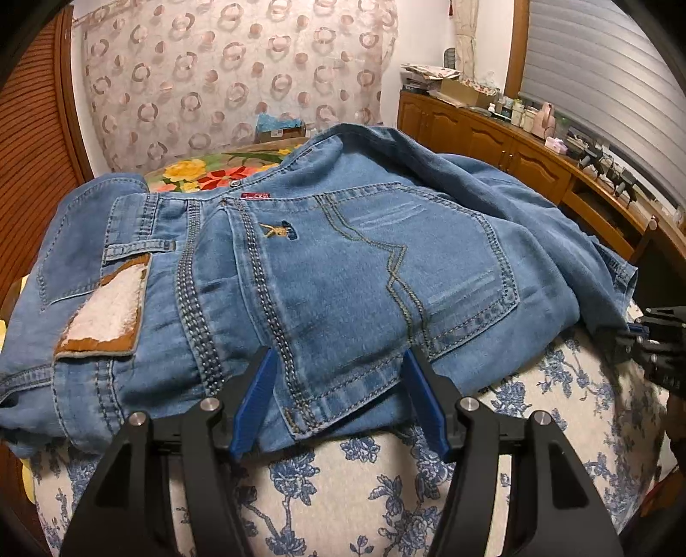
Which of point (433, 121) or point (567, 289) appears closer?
point (567, 289)

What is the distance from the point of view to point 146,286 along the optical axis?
0.350 ft

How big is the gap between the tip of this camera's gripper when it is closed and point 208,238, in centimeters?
9.4

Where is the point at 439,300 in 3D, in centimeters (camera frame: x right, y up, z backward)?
(5.0, -0.8, -12.9)

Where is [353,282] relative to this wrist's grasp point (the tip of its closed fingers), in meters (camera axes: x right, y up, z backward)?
(0.007, 0.036, -0.006)

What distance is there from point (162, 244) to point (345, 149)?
6.97 inches

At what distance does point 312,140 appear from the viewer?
0.218m

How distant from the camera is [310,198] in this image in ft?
0.617

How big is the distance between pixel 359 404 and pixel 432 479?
0.059 metres

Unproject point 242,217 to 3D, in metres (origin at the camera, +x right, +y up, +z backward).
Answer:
(-0.059, 0.040, -0.146)

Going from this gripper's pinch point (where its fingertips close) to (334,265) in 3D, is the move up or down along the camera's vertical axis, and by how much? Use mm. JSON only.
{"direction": "up", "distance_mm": 45}

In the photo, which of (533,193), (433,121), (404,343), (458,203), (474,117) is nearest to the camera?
(404,343)

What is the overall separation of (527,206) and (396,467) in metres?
0.360

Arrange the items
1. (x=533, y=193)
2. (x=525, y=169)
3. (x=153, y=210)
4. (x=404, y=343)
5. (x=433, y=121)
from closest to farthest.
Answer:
1. (x=404, y=343)
2. (x=153, y=210)
3. (x=533, y=193)
4. (x=525, y=169)
5. (x=433, y=121)

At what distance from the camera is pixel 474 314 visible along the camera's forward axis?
13.0 centimetres

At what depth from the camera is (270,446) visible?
0.318ft

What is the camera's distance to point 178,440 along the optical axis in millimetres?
57

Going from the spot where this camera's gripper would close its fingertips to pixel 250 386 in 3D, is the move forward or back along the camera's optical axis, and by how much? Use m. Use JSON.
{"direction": "back", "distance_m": 0.048}

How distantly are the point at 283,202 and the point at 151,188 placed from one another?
1.048m

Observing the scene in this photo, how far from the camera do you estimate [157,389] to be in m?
0.082

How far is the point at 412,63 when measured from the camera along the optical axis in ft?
4.904

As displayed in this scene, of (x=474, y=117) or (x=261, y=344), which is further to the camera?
(x=474, y=117)

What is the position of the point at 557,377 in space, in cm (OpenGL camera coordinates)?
(15.8, -6.8, -13.5)

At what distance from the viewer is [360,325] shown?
0.403ft

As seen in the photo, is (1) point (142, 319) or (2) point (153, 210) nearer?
(1) point (142, 319)

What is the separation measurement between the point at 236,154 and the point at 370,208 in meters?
1.150

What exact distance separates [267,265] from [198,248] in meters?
0.041
